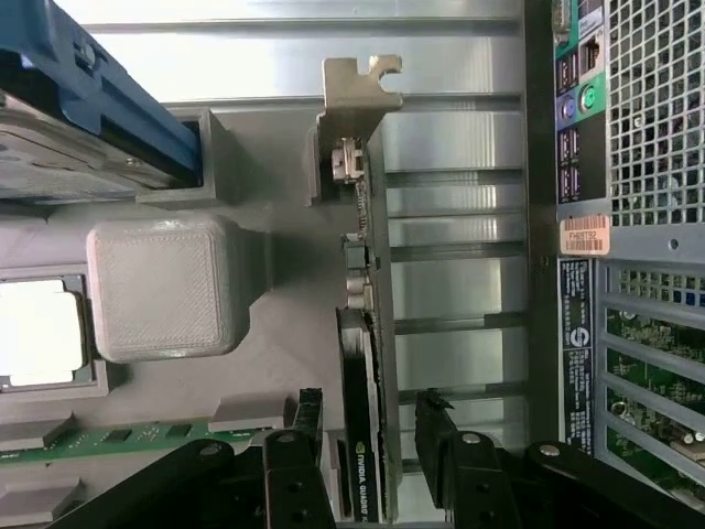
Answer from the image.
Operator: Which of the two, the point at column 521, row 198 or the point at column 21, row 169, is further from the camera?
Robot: the point at column 521, row 198
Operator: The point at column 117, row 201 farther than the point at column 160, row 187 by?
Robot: about 3.2cm
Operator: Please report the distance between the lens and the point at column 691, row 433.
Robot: about 22.4cm
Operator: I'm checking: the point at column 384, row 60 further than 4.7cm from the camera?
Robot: yes
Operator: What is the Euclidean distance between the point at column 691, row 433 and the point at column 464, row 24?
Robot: about 24.6cm
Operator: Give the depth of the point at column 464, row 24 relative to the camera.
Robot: about 23.0cm
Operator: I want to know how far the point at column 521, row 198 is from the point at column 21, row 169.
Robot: about 22.1cm
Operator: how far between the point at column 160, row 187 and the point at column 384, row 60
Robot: about 11.7cm
